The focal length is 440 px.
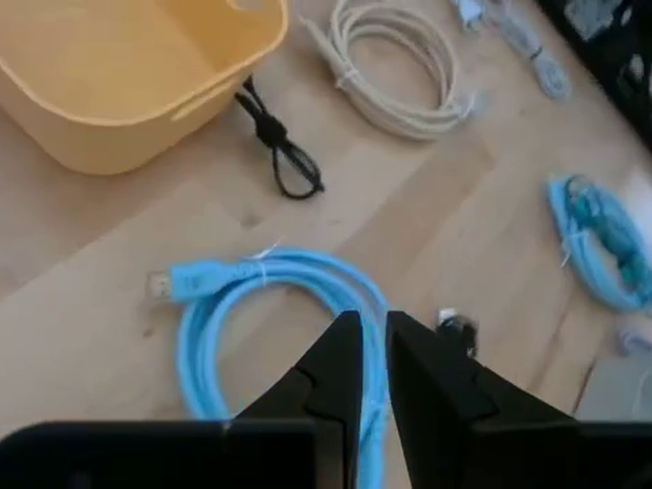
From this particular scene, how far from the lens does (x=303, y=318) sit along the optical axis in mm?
276

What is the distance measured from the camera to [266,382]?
253 millimetres

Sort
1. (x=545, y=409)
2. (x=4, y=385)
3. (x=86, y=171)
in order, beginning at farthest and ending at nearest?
1. (x=86, y=171)
2. (x=4, y=385)
3. (x=545, y=409)

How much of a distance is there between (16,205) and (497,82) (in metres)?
0.45

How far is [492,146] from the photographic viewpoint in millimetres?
425

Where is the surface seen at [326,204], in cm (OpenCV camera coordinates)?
(0.0, -2.8, 31.2)

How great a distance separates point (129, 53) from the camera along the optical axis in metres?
0.28

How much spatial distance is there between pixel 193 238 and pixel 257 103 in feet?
0.33

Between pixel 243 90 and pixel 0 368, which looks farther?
pixel 243 90

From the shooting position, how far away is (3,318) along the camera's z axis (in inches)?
8.08

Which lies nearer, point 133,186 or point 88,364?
point 88,364

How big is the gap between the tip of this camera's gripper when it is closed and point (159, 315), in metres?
0.16

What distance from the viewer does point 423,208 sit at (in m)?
0.35

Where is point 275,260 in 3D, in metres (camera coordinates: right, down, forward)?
(-0.030, 0.009, 0.259)

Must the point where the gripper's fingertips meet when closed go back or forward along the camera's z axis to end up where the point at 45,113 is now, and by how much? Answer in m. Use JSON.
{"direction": "forward", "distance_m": 0.074}

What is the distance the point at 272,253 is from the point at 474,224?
197 mm

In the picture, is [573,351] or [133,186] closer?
[133,186]

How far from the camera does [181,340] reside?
223 millimetres

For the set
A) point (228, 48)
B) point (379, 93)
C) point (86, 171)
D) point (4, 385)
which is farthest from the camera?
point (379, 93)

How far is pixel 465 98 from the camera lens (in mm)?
424

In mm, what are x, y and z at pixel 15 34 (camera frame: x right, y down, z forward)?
(-172, -116, 244)

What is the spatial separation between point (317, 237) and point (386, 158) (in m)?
0.10

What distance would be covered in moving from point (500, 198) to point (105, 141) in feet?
1.09

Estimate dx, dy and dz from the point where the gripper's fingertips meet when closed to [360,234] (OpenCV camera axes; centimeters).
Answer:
(1.4, -2.7, 20.8)

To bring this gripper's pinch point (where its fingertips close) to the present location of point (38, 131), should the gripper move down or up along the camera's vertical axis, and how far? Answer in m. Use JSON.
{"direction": "up", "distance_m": 0.074}

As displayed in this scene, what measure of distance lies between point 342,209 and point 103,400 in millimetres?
188

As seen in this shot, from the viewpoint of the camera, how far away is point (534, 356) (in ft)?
1.18
